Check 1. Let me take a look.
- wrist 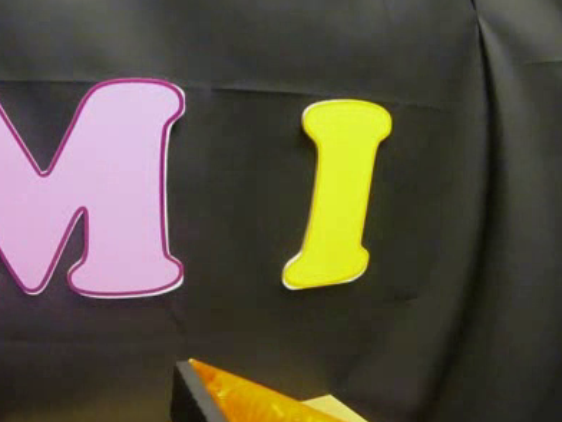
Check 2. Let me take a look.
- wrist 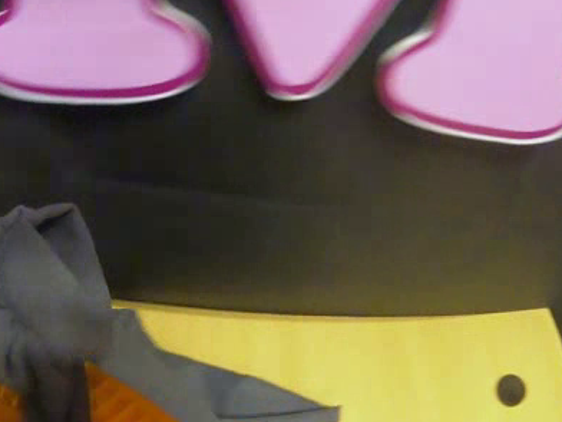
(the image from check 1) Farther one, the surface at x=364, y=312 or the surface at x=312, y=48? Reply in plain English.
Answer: The surface at x=364, y=312 is further away.
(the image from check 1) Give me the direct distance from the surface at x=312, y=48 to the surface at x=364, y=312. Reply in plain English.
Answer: Roughly 51.1 cm.
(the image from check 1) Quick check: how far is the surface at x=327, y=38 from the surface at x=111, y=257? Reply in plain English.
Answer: ~48.8 cm
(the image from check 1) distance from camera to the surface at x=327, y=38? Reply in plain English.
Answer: 68.0 cm or so.
